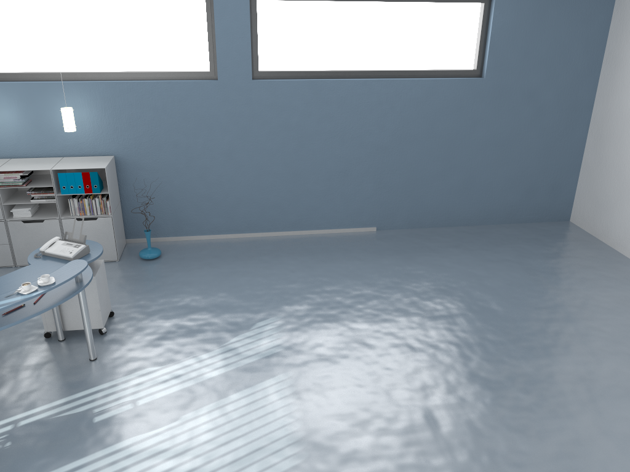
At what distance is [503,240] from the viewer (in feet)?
23.5

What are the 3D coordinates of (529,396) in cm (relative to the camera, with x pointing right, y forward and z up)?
(169, 430, -127)

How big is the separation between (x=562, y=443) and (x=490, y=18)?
5.00m

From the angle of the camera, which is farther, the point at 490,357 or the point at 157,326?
the point at 157,326

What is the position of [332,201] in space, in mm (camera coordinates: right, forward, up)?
(231, 7185, 450)

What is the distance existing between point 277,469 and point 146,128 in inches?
173

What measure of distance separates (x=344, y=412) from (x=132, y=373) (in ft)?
5.87

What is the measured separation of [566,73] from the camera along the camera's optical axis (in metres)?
6.98

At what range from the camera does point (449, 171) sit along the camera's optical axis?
7269 mm

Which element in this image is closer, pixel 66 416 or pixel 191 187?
pixel 66 416

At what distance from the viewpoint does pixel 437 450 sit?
149 inches

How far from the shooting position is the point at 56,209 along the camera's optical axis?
21.0 feet

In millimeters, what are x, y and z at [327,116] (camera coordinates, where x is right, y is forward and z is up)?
(156, 6733, 1477)

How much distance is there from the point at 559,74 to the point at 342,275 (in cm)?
385

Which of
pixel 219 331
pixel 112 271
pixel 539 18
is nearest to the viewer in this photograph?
pixel 219 331

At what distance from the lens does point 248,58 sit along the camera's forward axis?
633cm

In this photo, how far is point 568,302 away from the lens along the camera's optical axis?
5689 mm

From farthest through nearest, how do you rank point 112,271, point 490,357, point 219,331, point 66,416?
point 112,271, point 219,331, point 490,357, point 66,416

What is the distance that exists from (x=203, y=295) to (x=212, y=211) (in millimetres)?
1577

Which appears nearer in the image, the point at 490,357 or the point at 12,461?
the point at 12,461

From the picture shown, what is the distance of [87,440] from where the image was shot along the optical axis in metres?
3.82

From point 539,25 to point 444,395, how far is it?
4.85 m

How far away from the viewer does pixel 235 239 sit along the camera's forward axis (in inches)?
279
